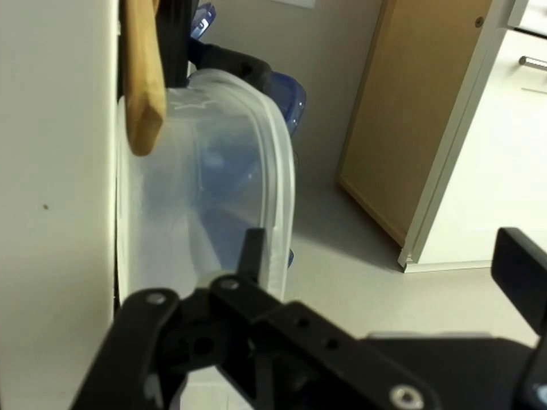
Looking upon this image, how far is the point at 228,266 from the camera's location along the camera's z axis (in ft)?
0.552

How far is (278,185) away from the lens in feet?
0.516

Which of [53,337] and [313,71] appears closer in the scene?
[53,337]

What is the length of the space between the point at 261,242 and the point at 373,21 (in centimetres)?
73.5

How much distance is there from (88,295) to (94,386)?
0.077 metres

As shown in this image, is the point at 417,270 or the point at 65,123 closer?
the point at 65,123

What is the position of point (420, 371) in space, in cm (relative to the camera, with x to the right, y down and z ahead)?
(3.0, 3.4, 8.2)

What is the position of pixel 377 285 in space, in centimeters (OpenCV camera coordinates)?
(16.0, 12.3, 63.2)

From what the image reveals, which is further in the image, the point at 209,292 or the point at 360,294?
the point at 360,294

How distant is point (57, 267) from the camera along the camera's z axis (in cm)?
14.5

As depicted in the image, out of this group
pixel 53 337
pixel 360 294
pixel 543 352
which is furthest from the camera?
pixel 360 294

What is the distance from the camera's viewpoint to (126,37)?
145 millimetres

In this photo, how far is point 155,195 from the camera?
15.6cm

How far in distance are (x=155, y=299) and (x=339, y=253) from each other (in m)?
0.604

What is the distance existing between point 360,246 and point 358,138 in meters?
0.229

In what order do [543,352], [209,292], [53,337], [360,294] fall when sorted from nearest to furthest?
[543,352] → [209,292] → [53,337] → [360,294]

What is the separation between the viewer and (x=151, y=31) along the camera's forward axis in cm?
15.4

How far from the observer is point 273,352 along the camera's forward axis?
0.301 feet

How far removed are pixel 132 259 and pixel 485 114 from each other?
0.548 m

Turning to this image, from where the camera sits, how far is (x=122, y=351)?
9.2 cm

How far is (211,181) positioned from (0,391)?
0.355 ft

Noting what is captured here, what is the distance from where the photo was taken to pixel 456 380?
8.1cm

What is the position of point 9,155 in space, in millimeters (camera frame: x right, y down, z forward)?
(-75, -14, 126)
